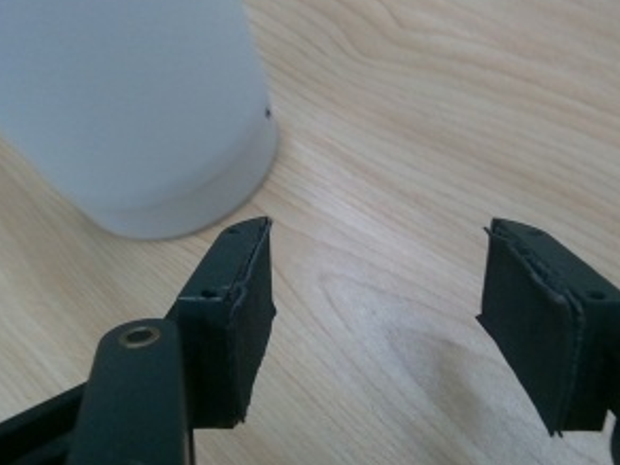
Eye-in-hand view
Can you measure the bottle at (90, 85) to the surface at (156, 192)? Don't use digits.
Four centimetres.
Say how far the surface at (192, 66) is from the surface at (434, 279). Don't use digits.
Ten centimetres.
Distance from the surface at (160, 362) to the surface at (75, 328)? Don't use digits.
Eleven centimetres.
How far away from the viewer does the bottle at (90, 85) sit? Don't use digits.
Eleven centimetres.
